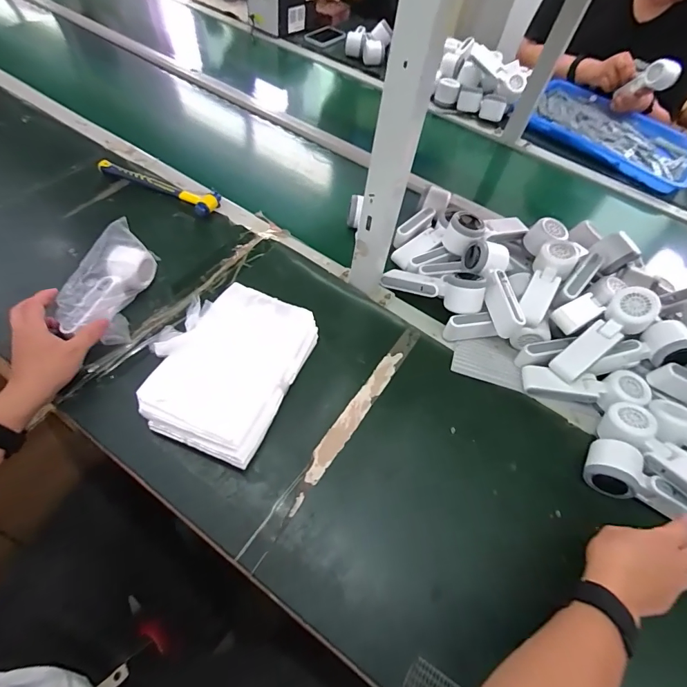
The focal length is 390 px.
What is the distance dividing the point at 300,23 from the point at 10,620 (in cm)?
156.4

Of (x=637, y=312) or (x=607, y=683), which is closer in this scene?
(x=607, y=683)

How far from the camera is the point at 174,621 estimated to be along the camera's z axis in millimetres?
702

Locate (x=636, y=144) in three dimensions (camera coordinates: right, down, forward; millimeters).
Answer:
(778, -527, 1038)

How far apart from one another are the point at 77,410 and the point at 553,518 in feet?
2.049

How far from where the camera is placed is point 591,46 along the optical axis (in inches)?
48.91

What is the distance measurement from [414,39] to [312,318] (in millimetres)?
340

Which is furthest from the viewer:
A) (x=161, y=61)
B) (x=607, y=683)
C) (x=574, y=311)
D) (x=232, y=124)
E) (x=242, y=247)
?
(x=232, y=124)

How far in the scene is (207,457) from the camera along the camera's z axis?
0.479 m

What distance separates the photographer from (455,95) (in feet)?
3.444

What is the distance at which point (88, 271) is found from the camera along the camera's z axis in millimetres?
543

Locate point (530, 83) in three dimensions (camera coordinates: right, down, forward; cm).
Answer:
(44.9, -62.3, 93.9)

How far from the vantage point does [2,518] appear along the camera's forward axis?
579mm

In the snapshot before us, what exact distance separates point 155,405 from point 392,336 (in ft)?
1.130

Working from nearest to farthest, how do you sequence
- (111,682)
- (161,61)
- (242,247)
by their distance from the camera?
(111,682) < (242,247) < (161,61)

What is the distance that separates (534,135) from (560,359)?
2.448 feet

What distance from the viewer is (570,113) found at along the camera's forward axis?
1.083 metres

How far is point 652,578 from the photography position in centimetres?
38.2

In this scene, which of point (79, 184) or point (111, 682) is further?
point (79, 184)

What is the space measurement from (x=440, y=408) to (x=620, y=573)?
0.837 ft

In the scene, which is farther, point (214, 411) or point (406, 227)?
point (406, 227)

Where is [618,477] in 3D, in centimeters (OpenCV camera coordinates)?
(33.2, 16.2, 47.3)

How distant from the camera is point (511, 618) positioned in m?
0.418
